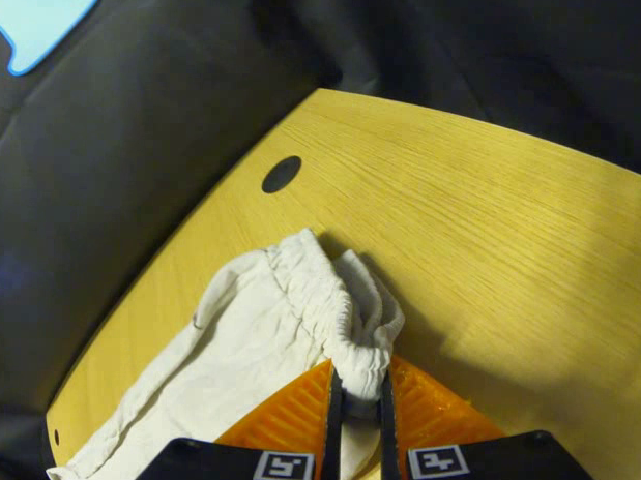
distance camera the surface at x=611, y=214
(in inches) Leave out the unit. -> 5.0
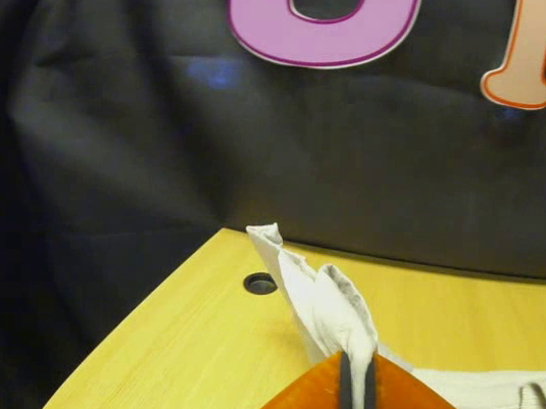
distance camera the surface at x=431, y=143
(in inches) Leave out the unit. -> 15.5
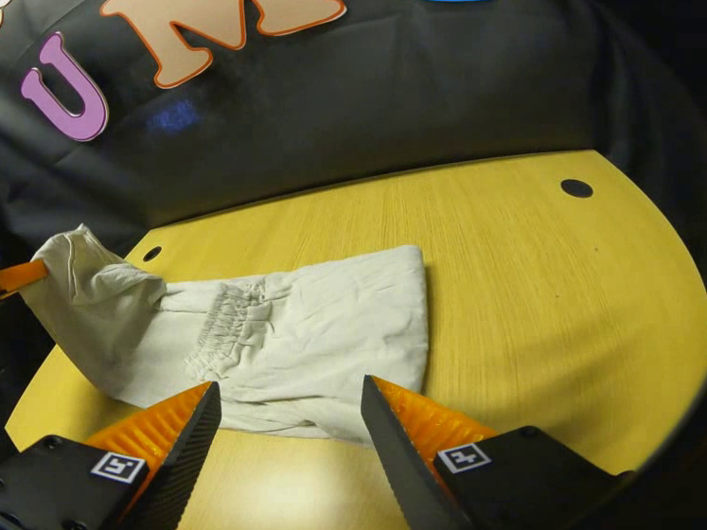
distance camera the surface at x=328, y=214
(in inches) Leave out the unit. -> 21.1
